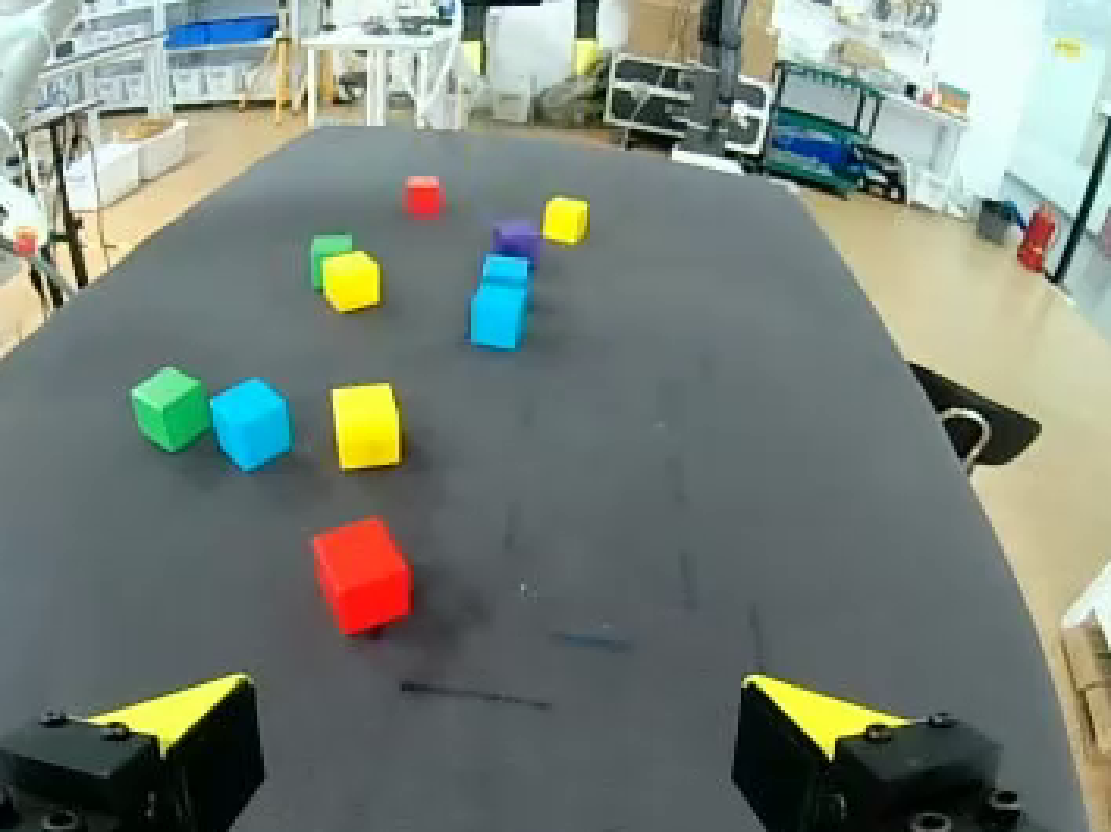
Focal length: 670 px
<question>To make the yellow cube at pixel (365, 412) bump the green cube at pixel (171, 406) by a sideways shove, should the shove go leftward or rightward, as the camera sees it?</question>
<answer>leftward</answer>
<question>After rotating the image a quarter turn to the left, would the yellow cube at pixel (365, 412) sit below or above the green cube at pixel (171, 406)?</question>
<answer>above</answer>
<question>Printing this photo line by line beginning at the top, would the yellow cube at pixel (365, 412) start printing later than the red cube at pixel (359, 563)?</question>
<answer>no</answer>
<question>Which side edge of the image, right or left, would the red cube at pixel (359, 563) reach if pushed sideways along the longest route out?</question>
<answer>right</answer>
